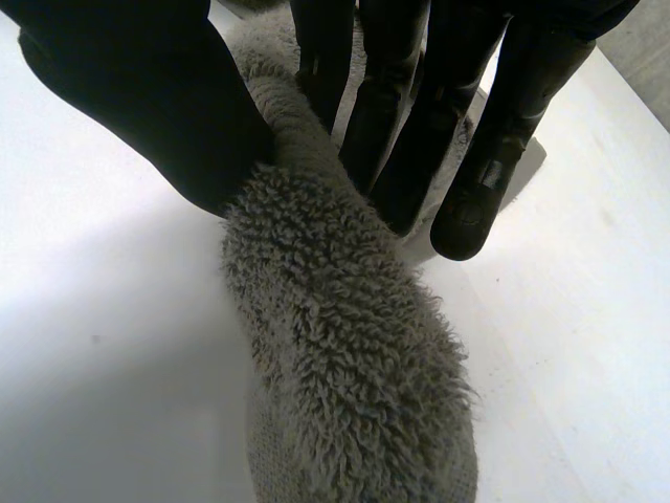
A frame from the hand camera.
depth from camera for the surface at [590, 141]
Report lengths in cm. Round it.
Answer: about 41cm
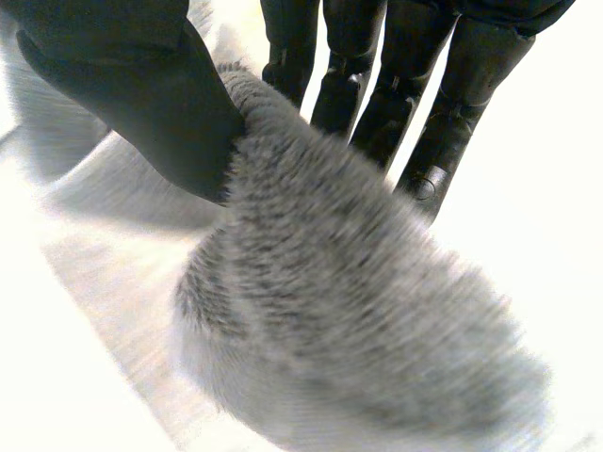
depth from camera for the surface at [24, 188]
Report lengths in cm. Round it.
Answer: about 75cm
